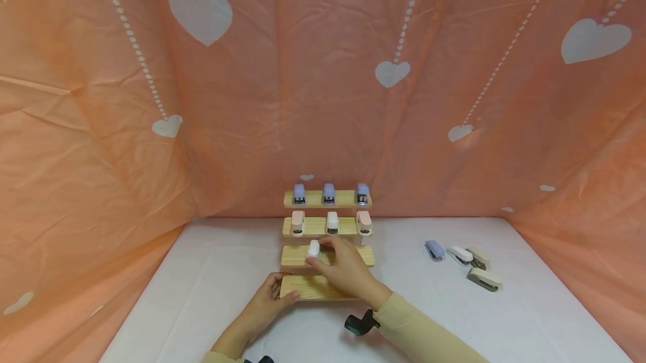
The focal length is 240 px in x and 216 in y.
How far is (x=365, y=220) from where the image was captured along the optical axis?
507mm

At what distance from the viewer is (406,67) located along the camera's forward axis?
15.03 inches

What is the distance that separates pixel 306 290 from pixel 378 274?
19.4 centimetres

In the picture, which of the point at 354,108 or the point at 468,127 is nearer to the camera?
the point at 354,108

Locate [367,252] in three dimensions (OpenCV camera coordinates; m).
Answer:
(0.092, 0.178, 0.530)

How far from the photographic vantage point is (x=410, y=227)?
2.319 feet

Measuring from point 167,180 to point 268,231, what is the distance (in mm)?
302

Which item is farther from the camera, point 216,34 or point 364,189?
point 364,189

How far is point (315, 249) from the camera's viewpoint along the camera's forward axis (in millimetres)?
494

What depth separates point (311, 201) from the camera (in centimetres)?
53.5

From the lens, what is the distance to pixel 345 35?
33.8 centimetres

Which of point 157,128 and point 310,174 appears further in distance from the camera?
point 310,174

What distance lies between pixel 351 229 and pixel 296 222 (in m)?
0.12

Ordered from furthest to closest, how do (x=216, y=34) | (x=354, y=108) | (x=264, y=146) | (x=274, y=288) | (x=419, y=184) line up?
(x=419, y=184) > (x=274, y=288) > (x=264, y=146) > (x=354, y=108) > (x=216, y=34)

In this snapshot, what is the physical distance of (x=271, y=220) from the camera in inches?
29.02

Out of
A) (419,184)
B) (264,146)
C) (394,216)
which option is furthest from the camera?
(394,216)

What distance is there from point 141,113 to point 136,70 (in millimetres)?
76

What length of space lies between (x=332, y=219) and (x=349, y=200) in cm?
6.9

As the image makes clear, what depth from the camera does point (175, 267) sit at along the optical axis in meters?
0.58

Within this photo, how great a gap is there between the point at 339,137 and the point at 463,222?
529mm

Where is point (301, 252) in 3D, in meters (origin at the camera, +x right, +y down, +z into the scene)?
(-0.055, 0.176, 0.524)

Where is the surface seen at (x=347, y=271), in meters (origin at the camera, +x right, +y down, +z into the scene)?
(0.038, 0.183, 0.429)

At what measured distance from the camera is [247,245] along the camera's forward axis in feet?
2.14
